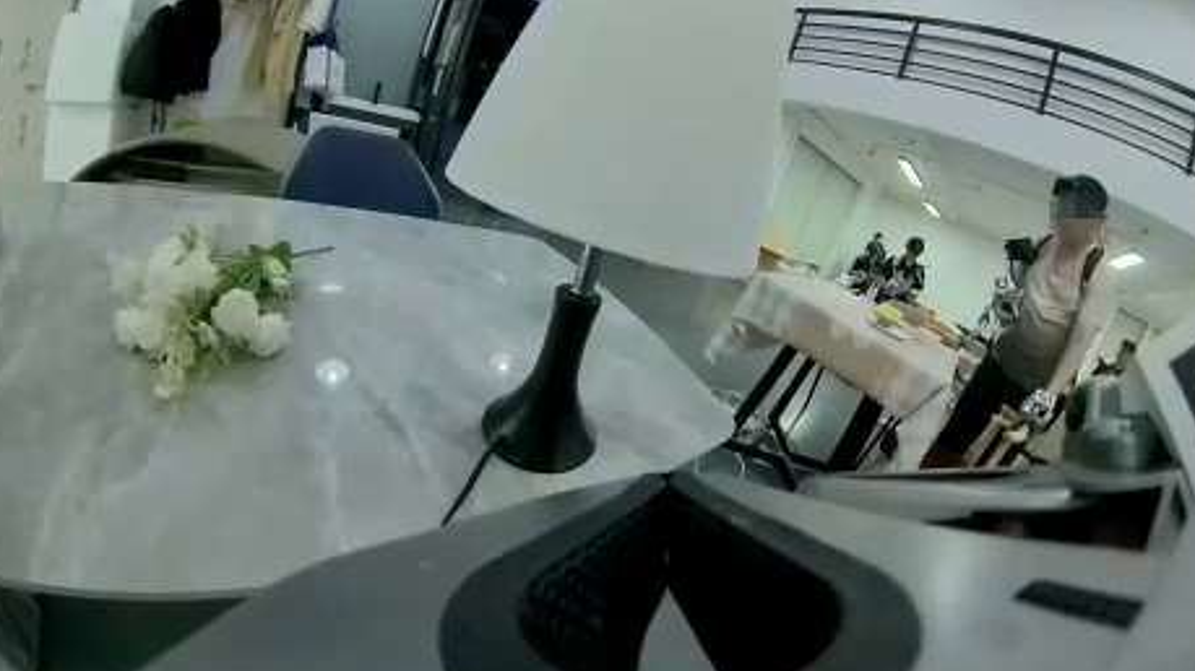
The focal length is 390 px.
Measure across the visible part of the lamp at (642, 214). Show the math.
True size ≈ 17.0 cm
Edge pixels: (475, 117), (745, 274)
Size in the image = √((745 - 475)² + (274 - 117)²) = 312 px
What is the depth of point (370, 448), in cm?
23.3
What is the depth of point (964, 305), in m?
4.355
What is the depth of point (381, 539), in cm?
18.0
